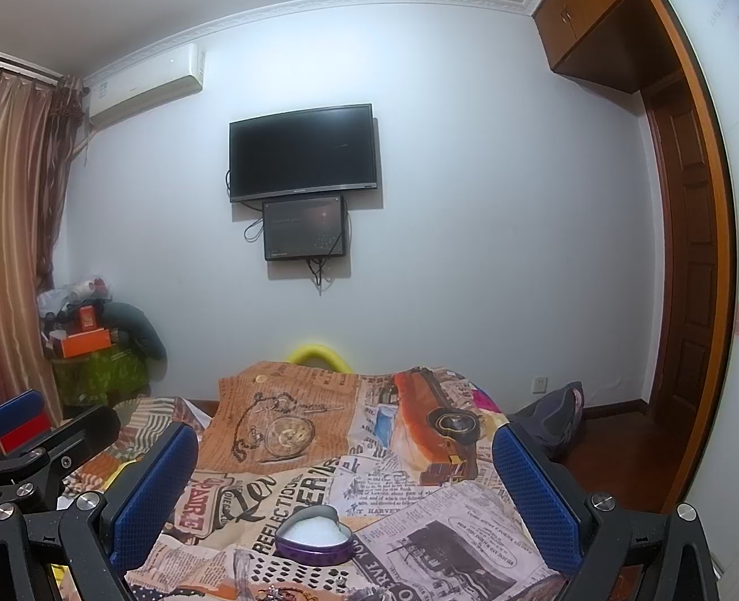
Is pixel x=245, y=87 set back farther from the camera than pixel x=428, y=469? yes
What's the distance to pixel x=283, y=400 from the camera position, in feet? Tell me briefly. Roughly 2.9 feet.
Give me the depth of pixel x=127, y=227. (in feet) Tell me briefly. Roughly 5.4 feet.
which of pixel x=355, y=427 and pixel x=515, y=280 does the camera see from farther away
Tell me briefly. Pixel x=515, y=280.
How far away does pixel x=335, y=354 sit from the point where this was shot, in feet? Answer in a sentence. It's about 5.6 feet away.
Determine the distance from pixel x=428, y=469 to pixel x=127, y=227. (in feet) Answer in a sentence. My estimate is 6.5 feet.
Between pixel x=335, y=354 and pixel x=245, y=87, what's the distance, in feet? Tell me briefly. 5.0 feet or so.
